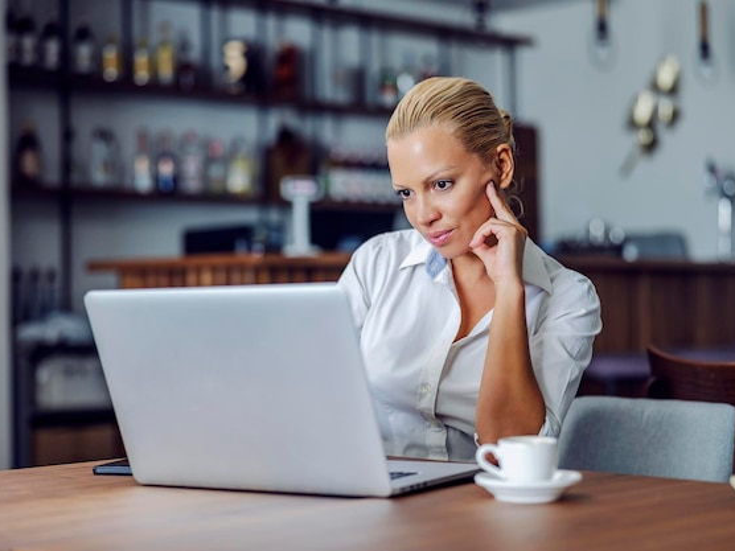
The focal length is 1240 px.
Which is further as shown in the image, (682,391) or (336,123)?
(336,123)

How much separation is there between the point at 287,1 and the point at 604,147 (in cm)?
217

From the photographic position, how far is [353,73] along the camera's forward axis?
22.8 ft

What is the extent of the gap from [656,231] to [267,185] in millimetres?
2260

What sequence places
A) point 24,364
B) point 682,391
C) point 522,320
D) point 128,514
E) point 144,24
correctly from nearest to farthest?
1. point 128,514
2. point 522,320
3. point 682,391
4. point 24,364
5. point 144,24

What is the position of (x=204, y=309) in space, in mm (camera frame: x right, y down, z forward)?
(-179, 38, 1356)

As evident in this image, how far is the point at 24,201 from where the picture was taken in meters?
5.67

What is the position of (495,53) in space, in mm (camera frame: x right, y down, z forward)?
(810, -1410, 7877)

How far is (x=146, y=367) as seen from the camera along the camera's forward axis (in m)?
1.44

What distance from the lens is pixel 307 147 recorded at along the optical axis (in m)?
6.65

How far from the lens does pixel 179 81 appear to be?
6.16 metres

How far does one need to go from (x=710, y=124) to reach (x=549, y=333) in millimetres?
5339

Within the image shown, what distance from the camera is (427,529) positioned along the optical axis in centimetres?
118

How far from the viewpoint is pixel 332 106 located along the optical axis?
6.68 m

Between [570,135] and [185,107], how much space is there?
2.56 metres

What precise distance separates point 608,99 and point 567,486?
249 inches

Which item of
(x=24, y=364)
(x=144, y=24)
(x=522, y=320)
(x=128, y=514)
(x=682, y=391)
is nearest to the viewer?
(x=128, y=514)

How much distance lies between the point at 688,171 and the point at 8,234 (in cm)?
378

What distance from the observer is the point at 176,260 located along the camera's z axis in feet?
14.2

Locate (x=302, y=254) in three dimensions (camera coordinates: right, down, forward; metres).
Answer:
(-0.23, -0.08, 4.43)

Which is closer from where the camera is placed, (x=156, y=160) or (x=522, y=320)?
(x=522, y=320)

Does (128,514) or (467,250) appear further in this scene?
(467,250)

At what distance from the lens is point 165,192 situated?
5915 mm
